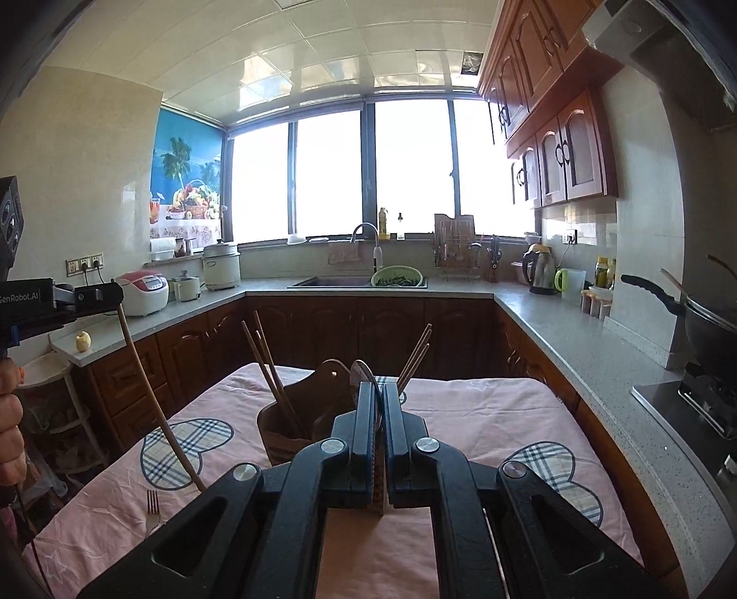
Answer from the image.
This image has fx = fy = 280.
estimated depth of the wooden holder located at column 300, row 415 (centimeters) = 34
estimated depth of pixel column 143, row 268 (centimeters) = 132
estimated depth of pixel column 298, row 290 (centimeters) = 156
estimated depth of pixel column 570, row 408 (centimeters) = 52
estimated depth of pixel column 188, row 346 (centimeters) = 117
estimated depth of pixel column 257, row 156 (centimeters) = 213
